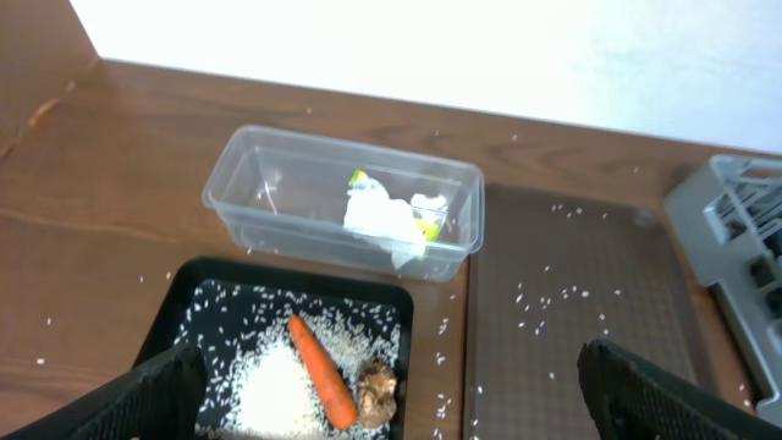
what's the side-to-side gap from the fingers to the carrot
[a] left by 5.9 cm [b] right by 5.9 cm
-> a
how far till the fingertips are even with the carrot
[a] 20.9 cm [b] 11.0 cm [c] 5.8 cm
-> a
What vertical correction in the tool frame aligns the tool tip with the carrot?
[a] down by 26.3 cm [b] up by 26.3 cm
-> a
